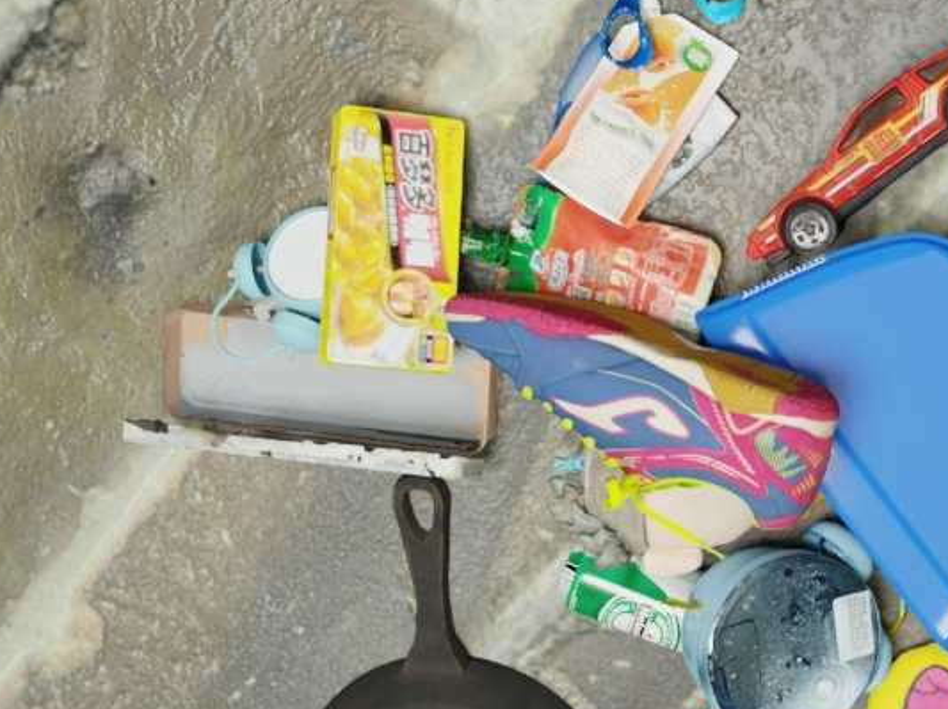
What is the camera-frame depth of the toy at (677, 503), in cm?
98.5
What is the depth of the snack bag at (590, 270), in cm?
97.3
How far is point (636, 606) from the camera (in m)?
0.99
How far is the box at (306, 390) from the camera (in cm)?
101.3
